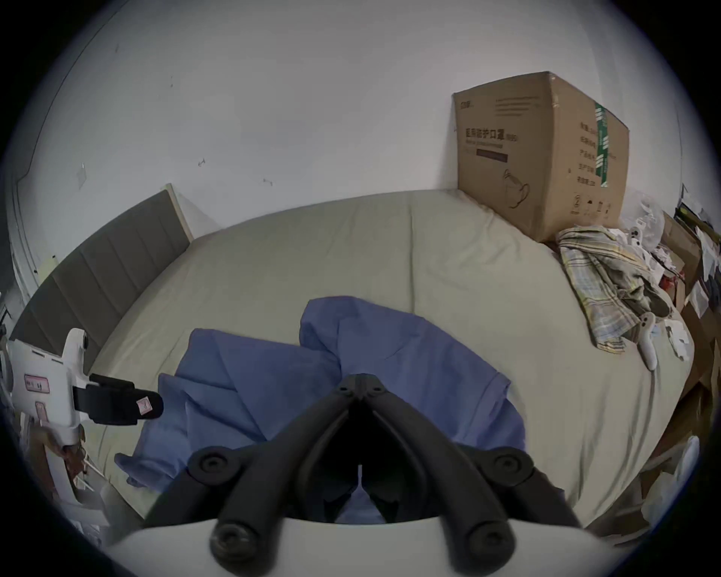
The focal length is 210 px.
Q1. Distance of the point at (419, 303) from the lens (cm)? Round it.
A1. 34 cm.

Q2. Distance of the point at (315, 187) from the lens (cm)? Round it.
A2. 92 cm.

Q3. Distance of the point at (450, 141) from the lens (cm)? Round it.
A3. 80 cm.

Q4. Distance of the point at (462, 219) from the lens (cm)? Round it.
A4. 60 cm.

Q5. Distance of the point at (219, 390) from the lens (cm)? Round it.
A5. 25 cm.

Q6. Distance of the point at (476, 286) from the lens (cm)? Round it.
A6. 36 cm.

